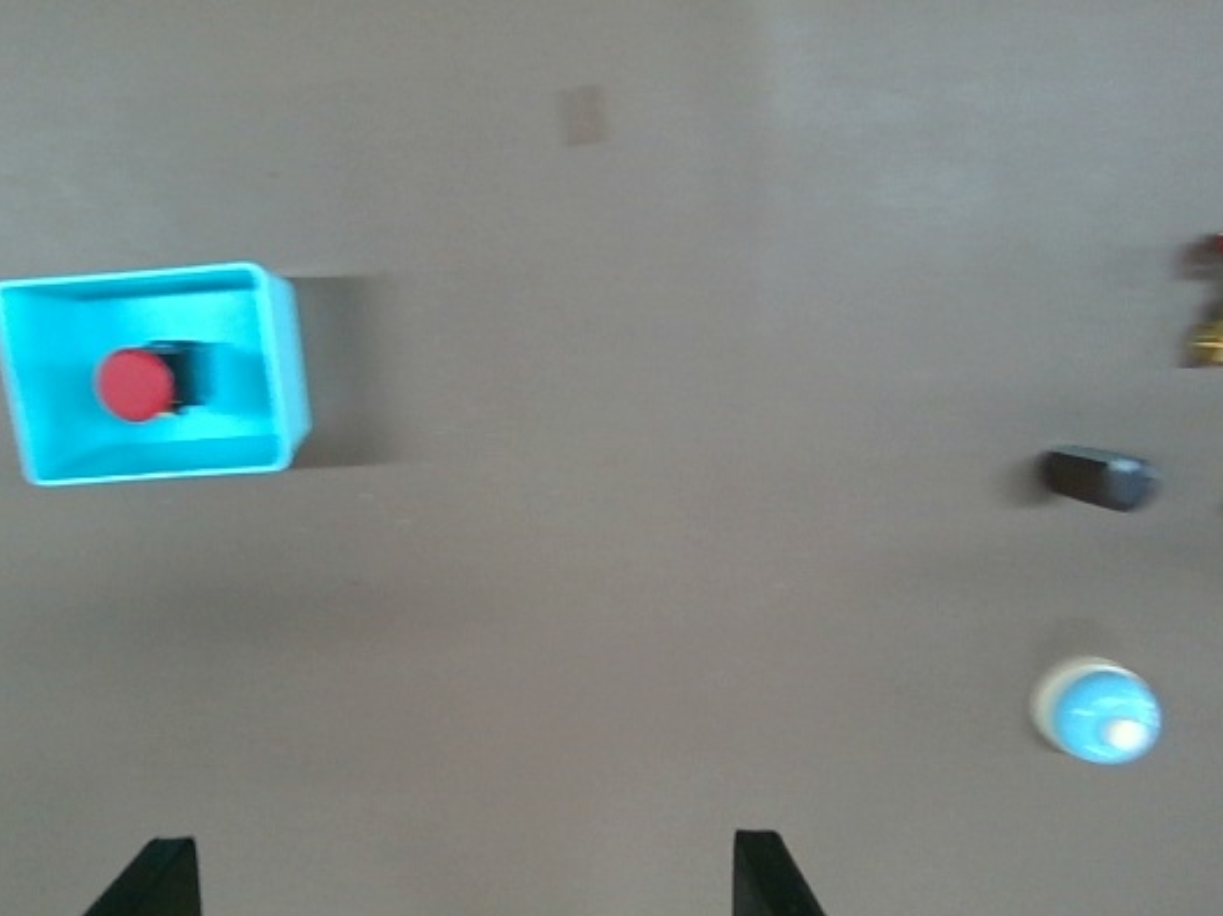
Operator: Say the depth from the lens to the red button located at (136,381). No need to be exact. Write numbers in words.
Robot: Eighteen inches
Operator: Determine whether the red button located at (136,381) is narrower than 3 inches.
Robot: Yep
